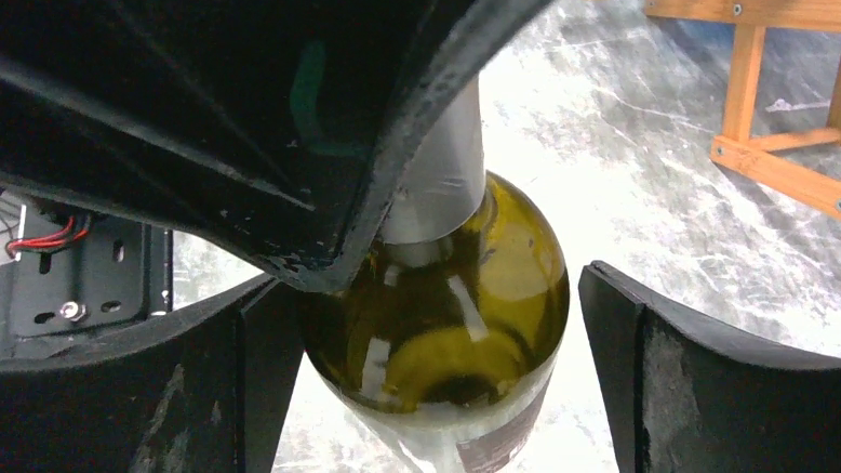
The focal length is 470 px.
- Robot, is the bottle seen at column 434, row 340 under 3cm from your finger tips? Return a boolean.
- False
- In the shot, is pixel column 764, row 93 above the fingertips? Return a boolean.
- True
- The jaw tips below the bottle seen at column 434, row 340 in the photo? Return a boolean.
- False
